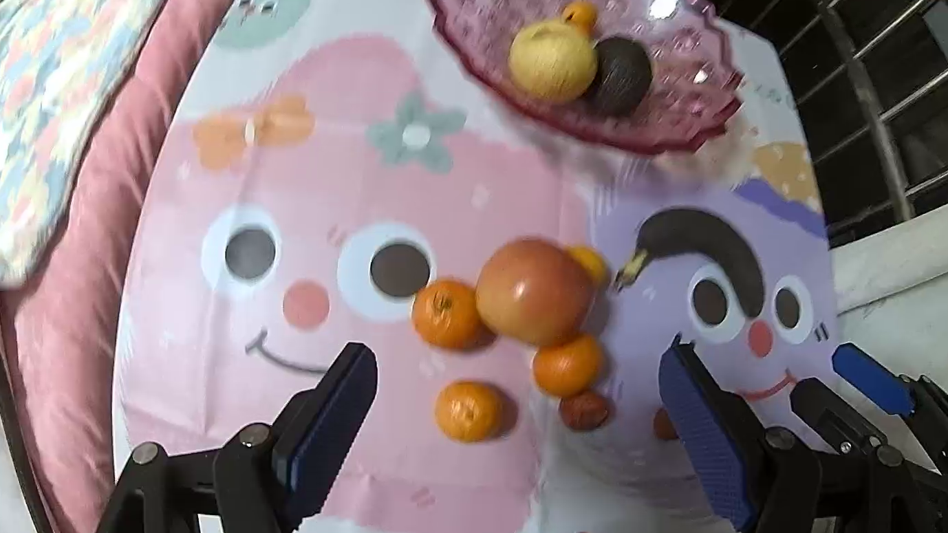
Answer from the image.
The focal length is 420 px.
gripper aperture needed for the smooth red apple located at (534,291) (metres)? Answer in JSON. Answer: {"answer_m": 0.065}
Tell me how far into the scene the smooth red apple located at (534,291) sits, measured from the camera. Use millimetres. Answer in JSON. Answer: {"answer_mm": 221}
